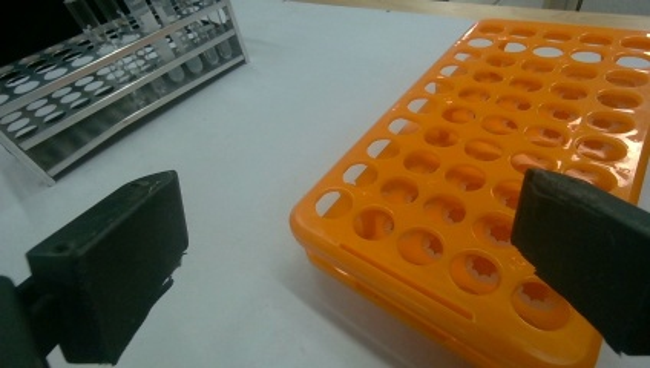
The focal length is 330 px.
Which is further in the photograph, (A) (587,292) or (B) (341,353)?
(B) (341,353)

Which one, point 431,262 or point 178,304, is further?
point 178,304

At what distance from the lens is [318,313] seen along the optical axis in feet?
0.57

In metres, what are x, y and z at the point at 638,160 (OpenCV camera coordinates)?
(0.138, -0.010, 0.145)

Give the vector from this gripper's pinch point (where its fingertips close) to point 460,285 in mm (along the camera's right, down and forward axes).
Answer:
(41, 31, 9)

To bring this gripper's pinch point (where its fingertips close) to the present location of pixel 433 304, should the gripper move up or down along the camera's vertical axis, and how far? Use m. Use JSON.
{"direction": "down", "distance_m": 0.037}

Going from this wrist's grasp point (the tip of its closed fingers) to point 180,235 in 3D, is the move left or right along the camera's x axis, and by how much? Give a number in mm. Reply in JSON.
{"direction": "left", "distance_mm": 45}

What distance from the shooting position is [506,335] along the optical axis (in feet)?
0.35

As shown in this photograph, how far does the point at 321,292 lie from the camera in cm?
18.0

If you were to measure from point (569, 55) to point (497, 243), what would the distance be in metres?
0.16

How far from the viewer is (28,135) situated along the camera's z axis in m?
0.27

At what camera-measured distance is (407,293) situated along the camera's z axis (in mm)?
126

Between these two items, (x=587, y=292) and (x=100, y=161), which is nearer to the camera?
(x=587, y=292)

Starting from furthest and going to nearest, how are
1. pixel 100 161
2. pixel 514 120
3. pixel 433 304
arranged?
pixel 100 161
pixel 514 120
pixel 433 304

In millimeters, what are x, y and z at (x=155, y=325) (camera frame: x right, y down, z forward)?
(-94, 79, 184)

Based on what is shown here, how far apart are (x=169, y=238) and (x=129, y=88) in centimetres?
29.4

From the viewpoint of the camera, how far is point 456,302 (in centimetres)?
11.6

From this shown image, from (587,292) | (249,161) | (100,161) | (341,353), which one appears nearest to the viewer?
(587,292)

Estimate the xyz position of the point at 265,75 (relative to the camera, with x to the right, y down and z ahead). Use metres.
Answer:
(-0.065, -0.120, 0.370)

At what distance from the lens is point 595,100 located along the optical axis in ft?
0.58

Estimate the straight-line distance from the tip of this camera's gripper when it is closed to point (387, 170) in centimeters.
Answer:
6.0

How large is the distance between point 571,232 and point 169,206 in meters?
0.09

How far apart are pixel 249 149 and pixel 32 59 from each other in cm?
23.2

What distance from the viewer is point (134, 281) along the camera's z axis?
2.60 inches

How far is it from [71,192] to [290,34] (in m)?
0.31

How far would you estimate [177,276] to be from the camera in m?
0.20

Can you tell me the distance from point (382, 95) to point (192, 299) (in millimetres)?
225
